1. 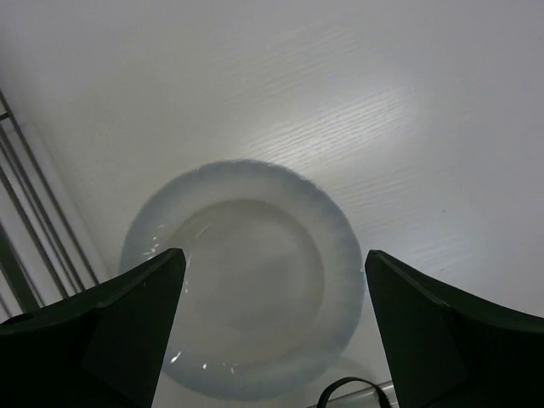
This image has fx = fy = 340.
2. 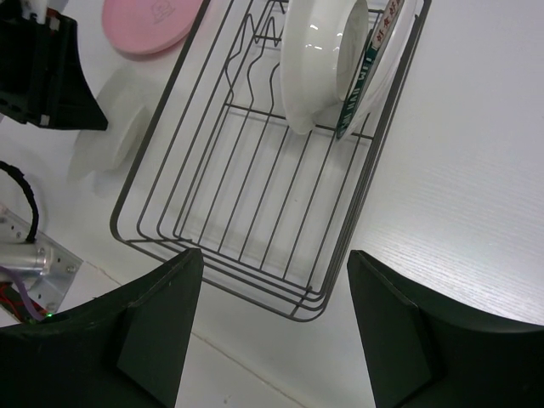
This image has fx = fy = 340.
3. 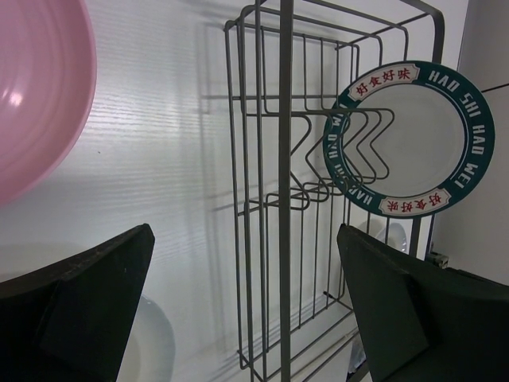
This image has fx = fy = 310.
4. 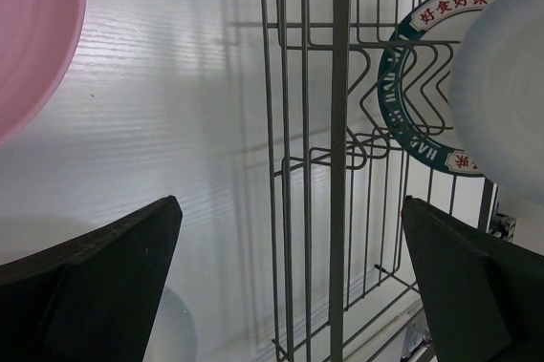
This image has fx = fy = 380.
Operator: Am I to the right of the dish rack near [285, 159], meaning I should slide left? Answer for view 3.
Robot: No
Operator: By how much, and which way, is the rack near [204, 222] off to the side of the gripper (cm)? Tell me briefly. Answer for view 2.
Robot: It's 9.5 centimetres left.
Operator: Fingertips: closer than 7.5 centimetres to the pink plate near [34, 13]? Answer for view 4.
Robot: No
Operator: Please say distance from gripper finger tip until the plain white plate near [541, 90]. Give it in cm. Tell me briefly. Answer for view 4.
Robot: Looks like 23.7 centimetres.
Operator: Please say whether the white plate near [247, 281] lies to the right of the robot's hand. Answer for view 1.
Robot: No
